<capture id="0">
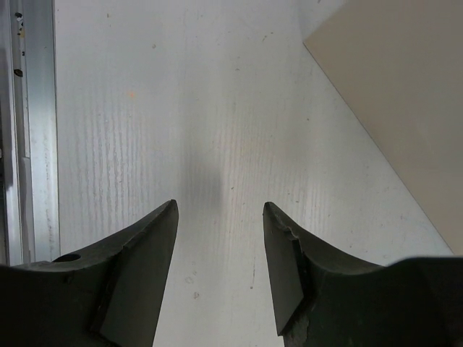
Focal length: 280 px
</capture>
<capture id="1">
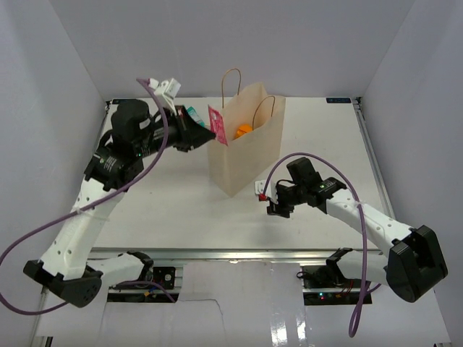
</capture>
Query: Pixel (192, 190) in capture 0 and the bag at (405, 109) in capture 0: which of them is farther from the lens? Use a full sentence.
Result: As for pixel (192, 190) in capture 0 and the bag at (405, 109) in capture 0, the farther away is pixel (192, 190) in capture 0.
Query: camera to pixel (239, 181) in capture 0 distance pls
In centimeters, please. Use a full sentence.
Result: The camera's distance to pixel (239, 181) in capture 0 comes out to 23.5 cm.
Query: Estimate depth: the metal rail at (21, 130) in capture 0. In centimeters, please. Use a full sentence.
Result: The estimated depth of the metal rail at (21, 130) in capture 0 from the camera is 20.7 cm.
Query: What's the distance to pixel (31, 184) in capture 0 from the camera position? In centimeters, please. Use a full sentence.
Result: Looking through the camera, pixel (31, 184) in capture 0 is about 21.0 cm away.
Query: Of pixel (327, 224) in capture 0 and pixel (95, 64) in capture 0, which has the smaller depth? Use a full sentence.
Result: Of pixel (327, 224) in capture 0 and pixel (95, 64) in capture 0, nearest the camera position is pixel (95, 64) in capture 0.
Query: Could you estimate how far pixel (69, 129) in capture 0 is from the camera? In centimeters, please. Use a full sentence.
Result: The z-distance from the camera to pixel (69, 129) in capture 0 is 21.0 cm.
